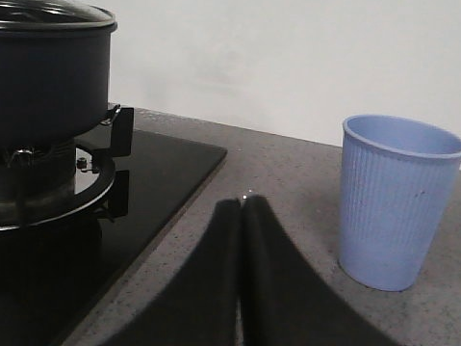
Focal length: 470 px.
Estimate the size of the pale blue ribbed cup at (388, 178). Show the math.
Physical size ≈ 12.1 cm
Endpoints: (352, 277), (411, 120)
Apparent size = √((411 - 352)² + (277 - 120)²) = 168 px
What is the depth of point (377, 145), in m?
0.290
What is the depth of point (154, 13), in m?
0.621
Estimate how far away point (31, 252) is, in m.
0.317
